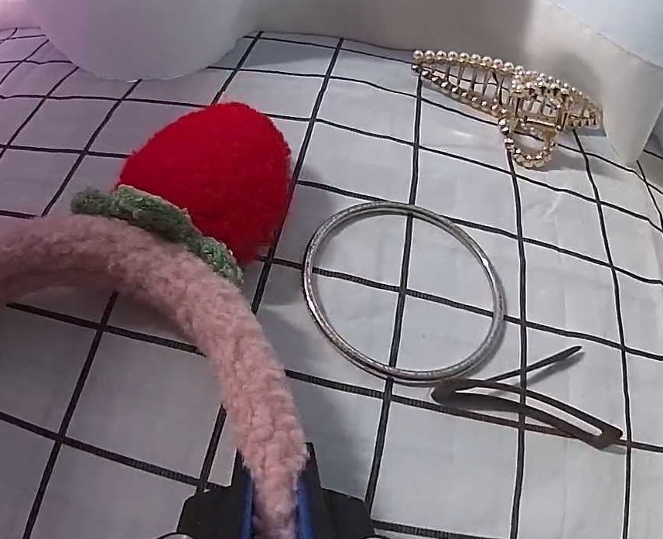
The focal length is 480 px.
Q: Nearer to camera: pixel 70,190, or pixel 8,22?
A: pixel 70,190
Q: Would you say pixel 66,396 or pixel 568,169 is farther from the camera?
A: pixel 568,169
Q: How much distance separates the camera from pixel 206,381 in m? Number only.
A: 0.136
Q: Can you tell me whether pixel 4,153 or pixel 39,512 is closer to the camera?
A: pixel 39,512
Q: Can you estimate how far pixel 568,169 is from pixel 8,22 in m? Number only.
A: 0.379
